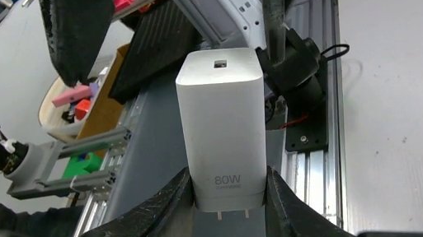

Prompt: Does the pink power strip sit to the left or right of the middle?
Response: left

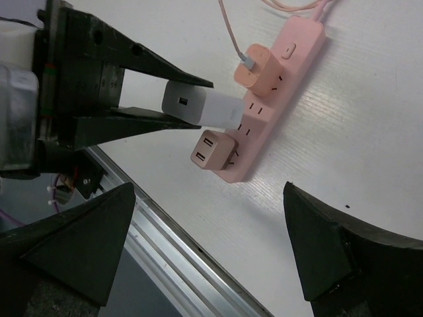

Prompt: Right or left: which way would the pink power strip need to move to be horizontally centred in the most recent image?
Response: left

